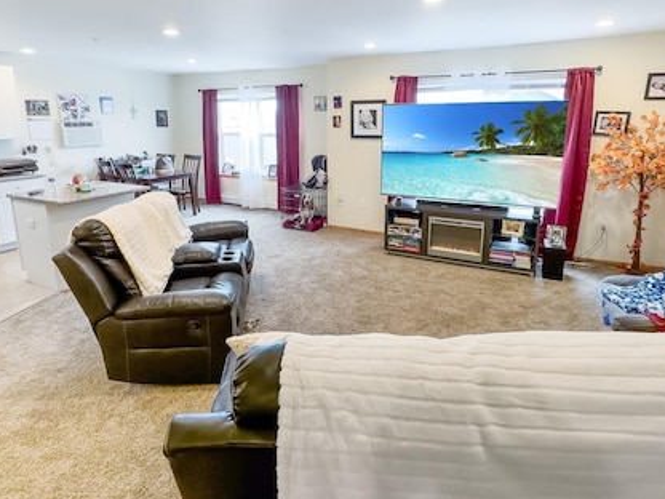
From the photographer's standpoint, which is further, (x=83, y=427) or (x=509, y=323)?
(x=509, y=323)

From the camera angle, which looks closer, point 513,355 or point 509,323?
point 513,355

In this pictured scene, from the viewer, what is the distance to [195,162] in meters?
6.63

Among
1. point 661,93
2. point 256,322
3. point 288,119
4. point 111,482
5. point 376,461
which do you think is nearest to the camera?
point 376,461

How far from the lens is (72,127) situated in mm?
5492

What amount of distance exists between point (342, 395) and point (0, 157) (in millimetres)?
5975

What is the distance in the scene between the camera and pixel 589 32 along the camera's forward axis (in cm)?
348

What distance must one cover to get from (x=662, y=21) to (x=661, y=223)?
1859 millimetres

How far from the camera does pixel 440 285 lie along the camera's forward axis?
147 inches

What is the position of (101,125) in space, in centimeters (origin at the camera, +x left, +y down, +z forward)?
(361, -197, 589)

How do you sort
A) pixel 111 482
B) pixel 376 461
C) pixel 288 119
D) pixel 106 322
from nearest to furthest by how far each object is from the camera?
pixel 376 461, pixel 111 482, pixel 106 322, pixel 288 119

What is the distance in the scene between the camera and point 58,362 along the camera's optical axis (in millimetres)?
2537

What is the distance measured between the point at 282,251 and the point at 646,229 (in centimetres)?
376

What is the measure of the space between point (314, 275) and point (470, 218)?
1.70 m

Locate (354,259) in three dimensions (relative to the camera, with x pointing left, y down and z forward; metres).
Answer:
(-0.23, 0.07, 4.37)

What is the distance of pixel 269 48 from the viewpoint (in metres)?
4.30

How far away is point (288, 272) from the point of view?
3990mm

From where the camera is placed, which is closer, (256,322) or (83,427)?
(83,427)

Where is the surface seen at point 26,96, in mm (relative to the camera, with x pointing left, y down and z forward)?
(4055, -2047, 4928)

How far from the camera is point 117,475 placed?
178 cm

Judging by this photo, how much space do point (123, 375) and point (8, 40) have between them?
12.8 feet

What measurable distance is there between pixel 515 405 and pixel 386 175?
3804mm

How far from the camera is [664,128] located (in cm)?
350
